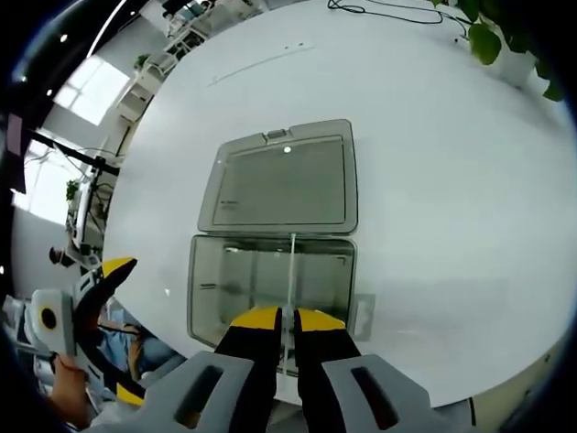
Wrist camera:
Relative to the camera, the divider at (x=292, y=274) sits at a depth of 0.181 metres.
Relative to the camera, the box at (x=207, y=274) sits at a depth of 0.197 metres.
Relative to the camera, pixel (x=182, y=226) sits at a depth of 0.266 metres.
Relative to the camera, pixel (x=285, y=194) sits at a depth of 0.182 metres.
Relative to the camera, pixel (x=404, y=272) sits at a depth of 0.146 metres.
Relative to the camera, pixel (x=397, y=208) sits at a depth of 0.161 metres.
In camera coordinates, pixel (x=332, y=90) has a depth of 0.225 metres.
